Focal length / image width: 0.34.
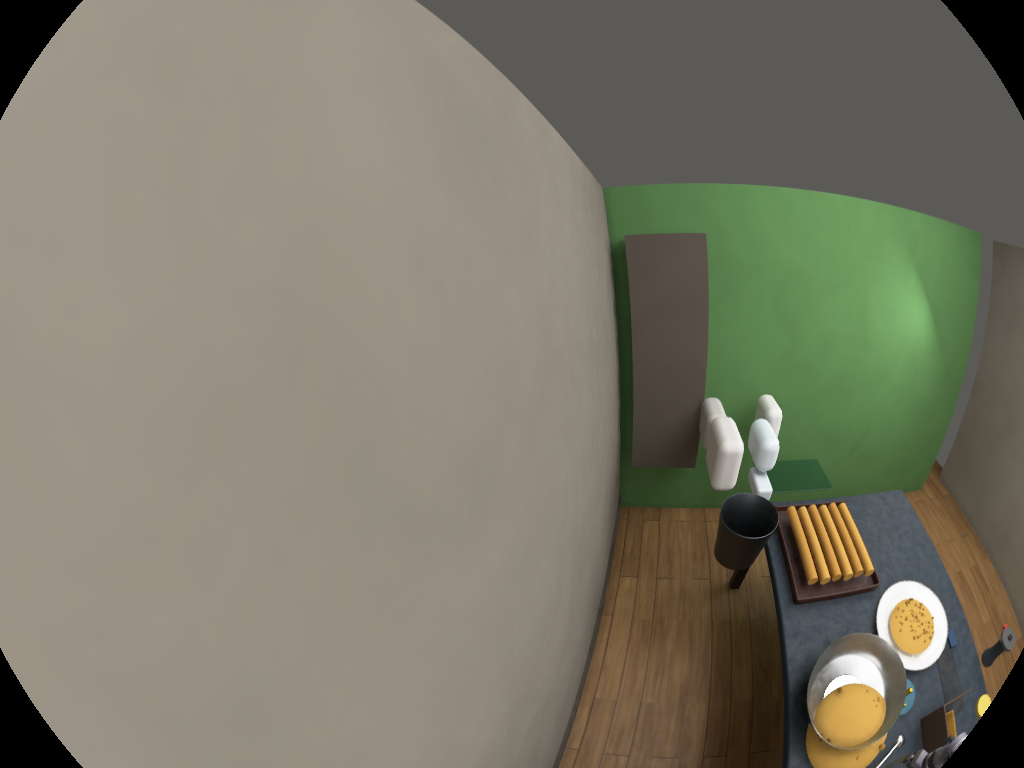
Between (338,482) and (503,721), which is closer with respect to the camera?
(338,482)

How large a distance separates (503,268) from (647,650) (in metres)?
2.183

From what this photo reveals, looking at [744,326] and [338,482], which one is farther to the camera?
[744,326]

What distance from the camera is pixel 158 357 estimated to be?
0.079 m

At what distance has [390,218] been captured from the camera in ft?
0.661

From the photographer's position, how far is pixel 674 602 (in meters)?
1.759

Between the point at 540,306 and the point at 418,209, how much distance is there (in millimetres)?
311

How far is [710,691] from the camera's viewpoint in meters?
1.131

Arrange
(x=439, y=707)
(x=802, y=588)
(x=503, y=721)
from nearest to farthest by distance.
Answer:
1. (x=439, y=707)
2. (x=503, y=721)
3. (x=802, y=588)

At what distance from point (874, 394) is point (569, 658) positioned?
8.839ft

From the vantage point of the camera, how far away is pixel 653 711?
3.726 feet

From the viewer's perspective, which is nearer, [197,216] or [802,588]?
[197,216]

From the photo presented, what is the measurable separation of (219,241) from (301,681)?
0.724 feet

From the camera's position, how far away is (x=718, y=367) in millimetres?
1977

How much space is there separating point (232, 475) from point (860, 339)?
9.351 feet

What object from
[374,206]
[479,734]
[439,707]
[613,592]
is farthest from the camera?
[613,592]

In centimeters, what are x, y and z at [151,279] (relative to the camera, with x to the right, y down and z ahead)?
(-13.0, -3.8, 7.2)

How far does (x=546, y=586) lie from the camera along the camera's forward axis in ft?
1.880

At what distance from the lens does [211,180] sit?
87mm

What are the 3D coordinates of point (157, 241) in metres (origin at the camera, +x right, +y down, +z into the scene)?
(-0.131, -0.052, 0.072)

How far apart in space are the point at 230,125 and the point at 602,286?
1.414m

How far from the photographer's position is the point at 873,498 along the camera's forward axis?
1.148 meters

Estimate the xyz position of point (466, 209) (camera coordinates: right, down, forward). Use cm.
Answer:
(-4.3, -16.4, 29.7)
